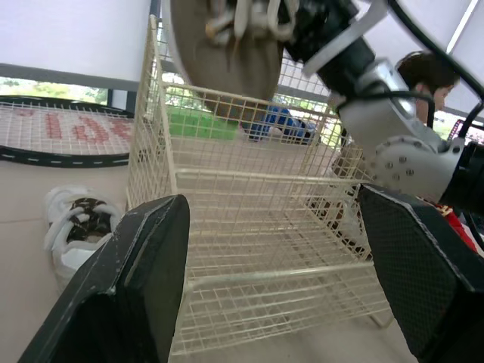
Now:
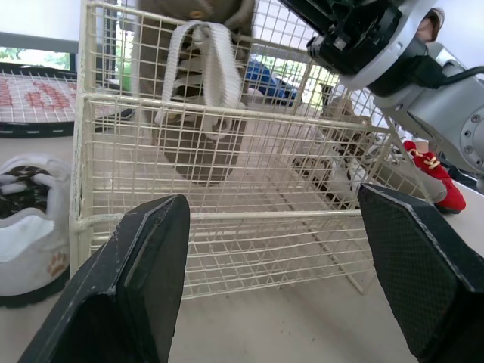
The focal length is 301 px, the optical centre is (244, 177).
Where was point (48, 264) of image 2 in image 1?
hidden
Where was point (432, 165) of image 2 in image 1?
[444, 212]
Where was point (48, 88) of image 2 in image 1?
[91, 122]
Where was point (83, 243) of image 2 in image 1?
hidden
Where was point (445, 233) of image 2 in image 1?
on the gripper
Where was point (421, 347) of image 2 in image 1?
on the gripper
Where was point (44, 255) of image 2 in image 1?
hidden
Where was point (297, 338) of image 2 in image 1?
out of view
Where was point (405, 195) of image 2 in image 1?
on the gripper
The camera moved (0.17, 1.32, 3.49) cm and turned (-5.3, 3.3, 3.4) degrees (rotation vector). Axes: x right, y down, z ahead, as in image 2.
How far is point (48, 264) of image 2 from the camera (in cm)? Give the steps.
Match in image 1: hidden, so can't triangulate
Depth: about 20.1 cm
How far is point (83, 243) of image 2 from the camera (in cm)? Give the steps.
Match in image 1: hidden, so can't triangulate
Depth: about 15.9 cm
